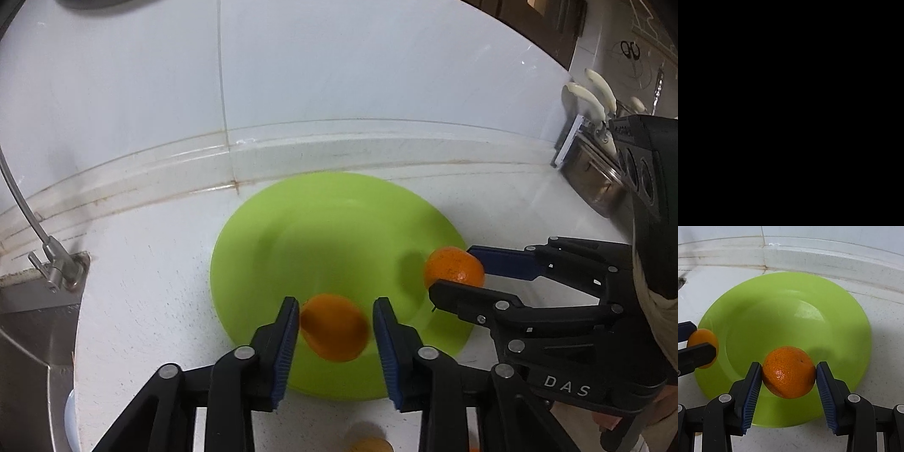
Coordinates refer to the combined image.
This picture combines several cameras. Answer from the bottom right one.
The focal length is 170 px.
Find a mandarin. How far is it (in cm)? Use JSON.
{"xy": [789, 372], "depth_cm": 10.7}
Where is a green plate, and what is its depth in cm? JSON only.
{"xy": [841, 307], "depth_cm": 21.2}
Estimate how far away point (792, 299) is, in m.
0.241
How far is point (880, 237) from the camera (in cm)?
20.6
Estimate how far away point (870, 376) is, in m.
0.166
